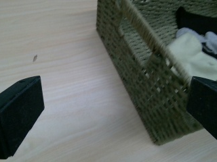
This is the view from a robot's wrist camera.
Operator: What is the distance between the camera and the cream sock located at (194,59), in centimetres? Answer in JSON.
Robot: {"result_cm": 26.1}
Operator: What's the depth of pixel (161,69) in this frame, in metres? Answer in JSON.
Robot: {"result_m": 0.158}
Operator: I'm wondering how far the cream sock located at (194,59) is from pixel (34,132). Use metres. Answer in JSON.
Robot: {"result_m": 0.284}
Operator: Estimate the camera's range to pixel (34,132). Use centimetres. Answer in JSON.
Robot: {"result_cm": 19.9}
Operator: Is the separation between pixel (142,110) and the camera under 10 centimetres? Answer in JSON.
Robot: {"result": false}
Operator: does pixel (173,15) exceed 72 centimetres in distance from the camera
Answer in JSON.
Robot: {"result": false}
